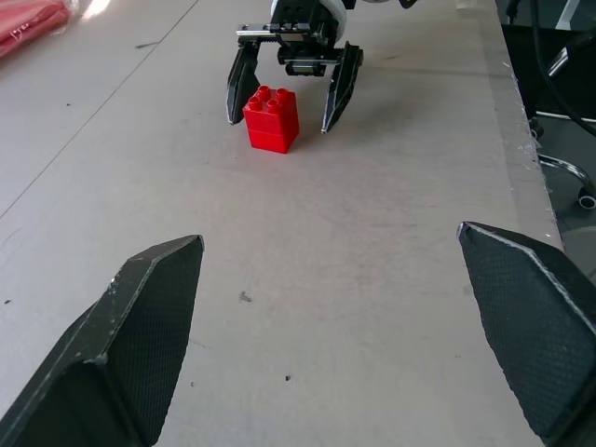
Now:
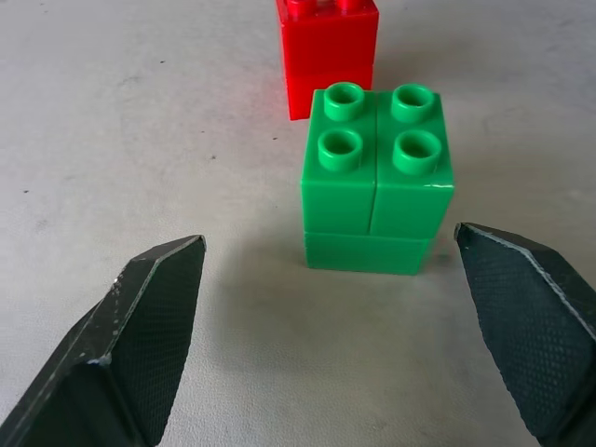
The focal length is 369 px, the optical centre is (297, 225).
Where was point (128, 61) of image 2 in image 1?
[182, 114]
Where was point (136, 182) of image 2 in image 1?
[169, 172]
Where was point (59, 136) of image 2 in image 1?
[143, 147]
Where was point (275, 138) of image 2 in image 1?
[231, 161]
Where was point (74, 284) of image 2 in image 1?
[136, 206]
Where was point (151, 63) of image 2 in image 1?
[192, 117]
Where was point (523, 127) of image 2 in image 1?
[339, 171]
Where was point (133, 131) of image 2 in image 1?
[174, 150]
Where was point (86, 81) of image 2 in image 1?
[161, 122]
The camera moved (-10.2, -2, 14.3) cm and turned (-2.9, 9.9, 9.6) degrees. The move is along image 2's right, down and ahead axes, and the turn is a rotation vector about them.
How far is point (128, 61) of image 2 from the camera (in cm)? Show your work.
Same point in image 1: (182, 114)
Lens distortion: small
With the camera's turn undone = (182, 114) rotated by (2.9, -9.9, -9.6) degrees = (84, 112)
Shift in y = 112 − 61 = 51 px
Pixels from centre = 112 − 225 = -113 px
Depth = (focal length × move down − pixels from centre × move ahead) / shift = (369 × (-2) − (-113) × 14.3) / 51 = (-738 − (-1615.9)) / 51 = 877.9 / 51 = 17.2 cm
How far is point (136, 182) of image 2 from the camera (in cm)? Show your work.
Same point in image 1: (169, 172)
Lens distortion: small
With the camera's turn undone = (169, 172) rotated by (2.9, -9.9, -9.6) degrees = (82, 177)
Shift in x = 82 − 136 = -54 px
Pixels from centre = 82 − 297 = -215 px
Depth = (focal length × move right − pixels from centre × move ahead) / shift = (369 × (-10.2) − (-215) × 14.3) / (-54) = (-3763.8 − (-3074.5)) / (-54) = -689.3 / (-54) = 12.8 cm
